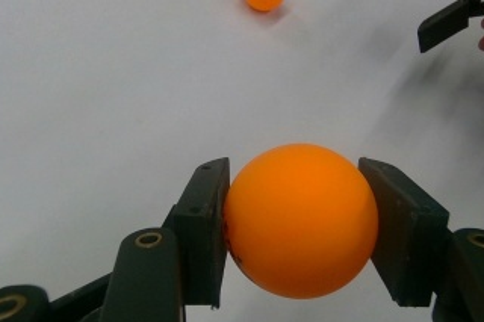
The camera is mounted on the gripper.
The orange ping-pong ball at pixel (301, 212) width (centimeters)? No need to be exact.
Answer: 4 cm.
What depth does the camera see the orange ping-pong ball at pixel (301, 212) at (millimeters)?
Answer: 78 mm.
